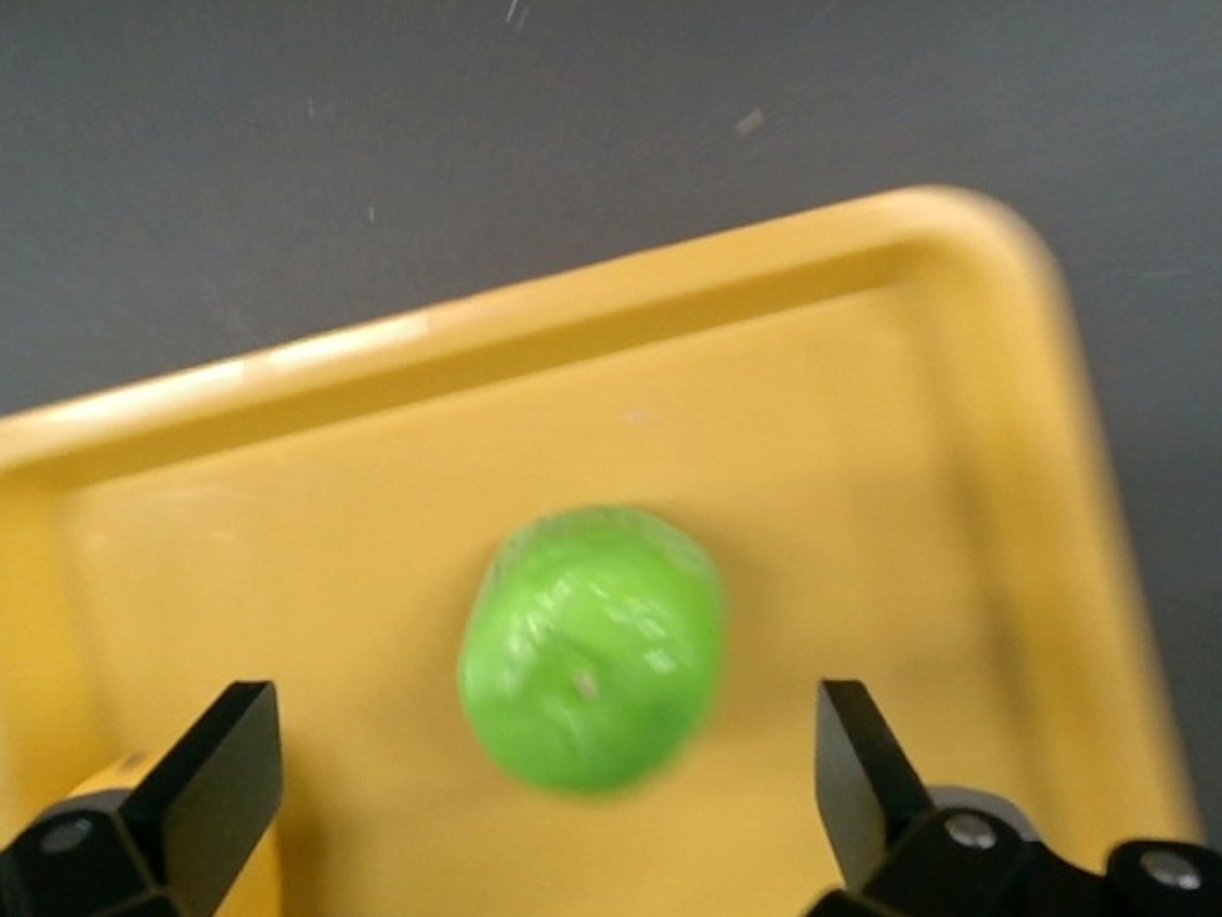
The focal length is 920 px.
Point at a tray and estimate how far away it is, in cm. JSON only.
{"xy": [939, 438], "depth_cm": 27.9}
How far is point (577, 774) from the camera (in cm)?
20.8
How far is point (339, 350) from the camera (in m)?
0.262
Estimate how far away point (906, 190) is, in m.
0.283
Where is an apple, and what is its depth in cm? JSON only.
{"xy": [592, 648], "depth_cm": 20.6}
